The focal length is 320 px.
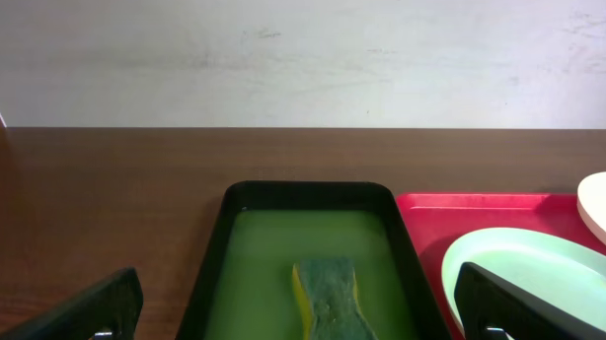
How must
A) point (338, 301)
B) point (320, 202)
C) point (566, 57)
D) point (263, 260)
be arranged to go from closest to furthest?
point (338, 301)
point (263, 260)
point (320, 202)
point (566, 57)

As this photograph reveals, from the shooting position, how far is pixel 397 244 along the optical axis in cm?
32.4

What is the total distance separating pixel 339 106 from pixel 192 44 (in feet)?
0.93

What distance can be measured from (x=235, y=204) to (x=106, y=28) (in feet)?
1.38

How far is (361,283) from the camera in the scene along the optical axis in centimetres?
29.4

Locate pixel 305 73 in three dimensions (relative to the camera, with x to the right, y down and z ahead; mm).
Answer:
(4, -176, 582)

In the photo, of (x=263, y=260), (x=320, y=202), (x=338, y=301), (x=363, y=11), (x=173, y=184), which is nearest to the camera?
(x=338, y=301)

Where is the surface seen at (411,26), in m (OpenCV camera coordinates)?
(0.185, -0.246, 0.544)

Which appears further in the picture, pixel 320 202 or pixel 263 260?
pixel 320 202

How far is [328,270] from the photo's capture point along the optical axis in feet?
0.91

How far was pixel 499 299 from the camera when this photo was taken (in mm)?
75

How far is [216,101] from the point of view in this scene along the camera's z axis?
60.4cm

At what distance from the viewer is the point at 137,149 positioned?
21.15 inches

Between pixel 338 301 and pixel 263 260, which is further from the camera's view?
pixel 263 260

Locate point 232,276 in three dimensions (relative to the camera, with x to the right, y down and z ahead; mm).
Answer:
(-66, 99, 298)

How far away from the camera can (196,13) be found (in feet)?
1.74

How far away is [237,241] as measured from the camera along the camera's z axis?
339mm

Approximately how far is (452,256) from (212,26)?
50.0 centimetres

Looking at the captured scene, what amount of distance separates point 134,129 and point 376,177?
46.0cm

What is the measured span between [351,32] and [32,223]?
0.53 metres

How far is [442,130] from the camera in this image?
62.2cm

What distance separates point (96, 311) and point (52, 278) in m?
0.30

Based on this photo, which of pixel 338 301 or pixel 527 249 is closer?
pixel 338 301
